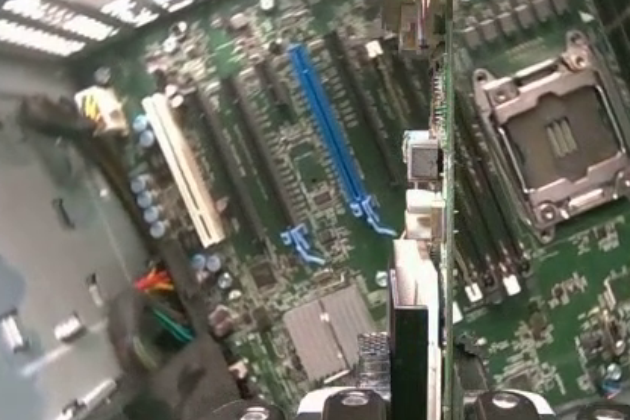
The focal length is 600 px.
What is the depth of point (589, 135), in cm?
32.7
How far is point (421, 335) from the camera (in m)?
0.128
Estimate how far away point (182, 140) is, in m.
0.326
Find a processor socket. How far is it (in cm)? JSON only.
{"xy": [555, 128], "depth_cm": 32.7}
